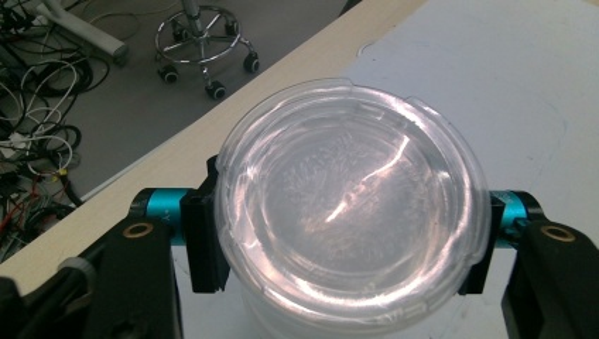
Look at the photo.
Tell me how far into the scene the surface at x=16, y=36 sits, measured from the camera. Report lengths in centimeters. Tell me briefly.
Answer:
The depth of the surface at x=16, y=36 is 134 cm.
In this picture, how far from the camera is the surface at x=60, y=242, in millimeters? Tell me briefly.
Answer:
From the lens, the surface at x=60, y=242 is about 256 mm away.
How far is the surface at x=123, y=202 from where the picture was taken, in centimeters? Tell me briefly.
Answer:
Measured from the camera, the surface at x=123, y=202 is 27 cm away.
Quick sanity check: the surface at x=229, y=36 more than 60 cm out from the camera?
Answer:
Yep.
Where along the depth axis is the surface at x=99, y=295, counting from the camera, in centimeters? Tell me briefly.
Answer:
Relative to the camera, the surface at x=99, y=295 sits at a depth of 5 cm.
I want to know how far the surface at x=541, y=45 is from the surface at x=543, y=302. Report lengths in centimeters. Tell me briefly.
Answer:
Measured in 3D, the distance from the surface at x=541, y=45 to the surface at x=543, y=302 is 40 cm.
